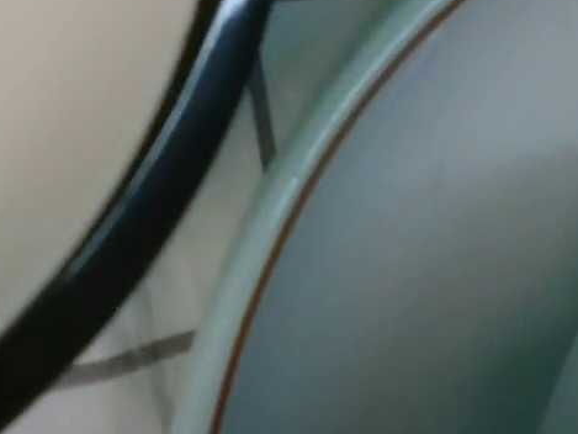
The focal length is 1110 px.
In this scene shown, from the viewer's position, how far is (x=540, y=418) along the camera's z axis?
0.127 metres

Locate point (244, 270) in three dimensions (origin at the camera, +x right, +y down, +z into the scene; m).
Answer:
(-0.004, 0.005, 0.105)

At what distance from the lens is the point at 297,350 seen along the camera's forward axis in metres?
0.110

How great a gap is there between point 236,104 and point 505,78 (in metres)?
0.060

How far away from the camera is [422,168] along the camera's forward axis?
116mm

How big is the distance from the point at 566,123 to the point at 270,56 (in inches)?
1.29

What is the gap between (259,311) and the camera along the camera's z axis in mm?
107

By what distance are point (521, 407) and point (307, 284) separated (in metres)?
0.032

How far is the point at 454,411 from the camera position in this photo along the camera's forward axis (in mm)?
121

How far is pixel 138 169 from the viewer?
0.064 meters

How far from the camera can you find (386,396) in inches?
4.57

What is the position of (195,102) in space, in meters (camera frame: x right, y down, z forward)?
(-0.006, -0.007, 0.065)

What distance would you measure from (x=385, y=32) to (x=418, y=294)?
1.06 inches

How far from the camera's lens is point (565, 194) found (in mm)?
126

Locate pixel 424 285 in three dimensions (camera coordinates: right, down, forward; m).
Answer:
(0.014, 0.007, 0.118)

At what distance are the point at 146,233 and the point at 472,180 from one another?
6.3 centimetres

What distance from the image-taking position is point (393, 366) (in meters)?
0.116

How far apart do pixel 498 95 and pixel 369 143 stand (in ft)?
0.055
